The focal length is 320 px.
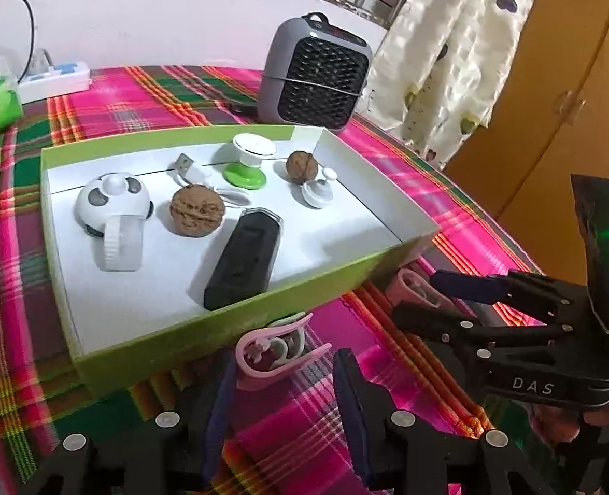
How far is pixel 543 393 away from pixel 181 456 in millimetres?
143

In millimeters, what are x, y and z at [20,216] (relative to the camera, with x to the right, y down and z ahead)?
(-172, -24, 137)

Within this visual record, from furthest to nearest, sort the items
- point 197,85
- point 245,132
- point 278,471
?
point 197,85 > point 245,132 > point 278,471

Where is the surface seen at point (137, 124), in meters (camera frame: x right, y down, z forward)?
(-0.151, -0.117, 0.251)

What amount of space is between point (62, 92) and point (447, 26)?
0.810 metres

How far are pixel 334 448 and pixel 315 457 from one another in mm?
10

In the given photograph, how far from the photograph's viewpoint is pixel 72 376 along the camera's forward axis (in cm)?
9.7

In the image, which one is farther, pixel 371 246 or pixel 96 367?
pixel 371 246

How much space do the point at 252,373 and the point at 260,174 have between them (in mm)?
163

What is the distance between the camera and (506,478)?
48 mm

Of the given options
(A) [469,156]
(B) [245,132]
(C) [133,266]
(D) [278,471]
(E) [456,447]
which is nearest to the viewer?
(E) [456,447]

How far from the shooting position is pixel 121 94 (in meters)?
0.305

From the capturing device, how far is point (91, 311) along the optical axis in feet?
0.394

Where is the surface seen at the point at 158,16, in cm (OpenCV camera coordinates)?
(-22.9, -39.2, 38.5)

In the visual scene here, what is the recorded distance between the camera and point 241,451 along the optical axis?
106mm

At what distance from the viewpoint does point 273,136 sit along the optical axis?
0.847ft

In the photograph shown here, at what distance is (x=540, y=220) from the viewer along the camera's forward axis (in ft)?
2.740

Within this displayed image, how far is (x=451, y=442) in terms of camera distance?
68mm

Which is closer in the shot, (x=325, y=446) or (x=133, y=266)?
(x=325, y=446)

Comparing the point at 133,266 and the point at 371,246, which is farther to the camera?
the point at 371,246

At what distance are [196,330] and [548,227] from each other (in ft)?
3.624

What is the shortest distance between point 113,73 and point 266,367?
466mm

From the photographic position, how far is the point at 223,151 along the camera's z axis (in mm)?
236
